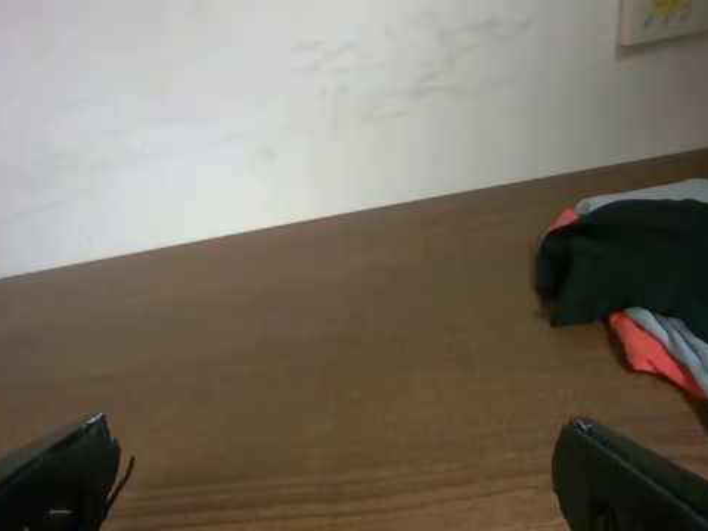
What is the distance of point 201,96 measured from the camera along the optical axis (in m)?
0.542

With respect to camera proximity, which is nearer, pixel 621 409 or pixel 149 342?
pixel 621 409

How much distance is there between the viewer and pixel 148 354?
426 mm

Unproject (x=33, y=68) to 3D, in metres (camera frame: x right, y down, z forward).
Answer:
(-0.359, -0.220, 0.514)

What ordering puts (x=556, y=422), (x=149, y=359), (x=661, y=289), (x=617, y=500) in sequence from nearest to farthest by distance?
1. (x=617, y=500)
2. (x=556, y=422)
3. (x=661, y=289)
4. (x=149, y=359)

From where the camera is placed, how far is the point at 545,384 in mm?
322

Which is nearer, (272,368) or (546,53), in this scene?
(272,368)

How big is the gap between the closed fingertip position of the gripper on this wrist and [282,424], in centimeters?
25.1

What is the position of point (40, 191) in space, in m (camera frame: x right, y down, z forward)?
(-0.397, -0.094, 0.584)

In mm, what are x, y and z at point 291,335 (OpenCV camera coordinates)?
(-55, 61, 417)

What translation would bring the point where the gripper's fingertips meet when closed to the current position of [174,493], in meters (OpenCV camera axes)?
(-0.108, 0.109, 0.200)

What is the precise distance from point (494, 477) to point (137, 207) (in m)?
0.524

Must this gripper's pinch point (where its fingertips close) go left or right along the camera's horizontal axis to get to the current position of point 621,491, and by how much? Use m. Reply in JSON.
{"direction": "right", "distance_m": 0.046}

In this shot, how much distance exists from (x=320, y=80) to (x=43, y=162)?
35.4cm

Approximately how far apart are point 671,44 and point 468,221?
0.299 meters

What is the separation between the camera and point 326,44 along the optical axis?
52.4 cm

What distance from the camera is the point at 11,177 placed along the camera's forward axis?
57.3cm

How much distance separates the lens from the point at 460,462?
28.2 cm

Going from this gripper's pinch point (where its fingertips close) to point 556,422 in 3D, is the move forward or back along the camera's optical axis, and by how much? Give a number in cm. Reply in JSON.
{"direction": "forward", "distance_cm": 20.0}

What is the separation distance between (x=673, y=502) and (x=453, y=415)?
0.256m

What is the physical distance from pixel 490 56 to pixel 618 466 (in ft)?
1.788

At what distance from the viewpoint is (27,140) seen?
21.74 inches

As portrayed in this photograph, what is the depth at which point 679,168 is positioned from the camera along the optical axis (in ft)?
1.860

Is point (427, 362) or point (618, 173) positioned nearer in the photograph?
point (427, 362)

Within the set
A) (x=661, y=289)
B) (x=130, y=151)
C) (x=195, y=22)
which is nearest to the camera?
(x=661, y=289)

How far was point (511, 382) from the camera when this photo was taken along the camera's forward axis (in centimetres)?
32.8

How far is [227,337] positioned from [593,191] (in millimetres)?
434
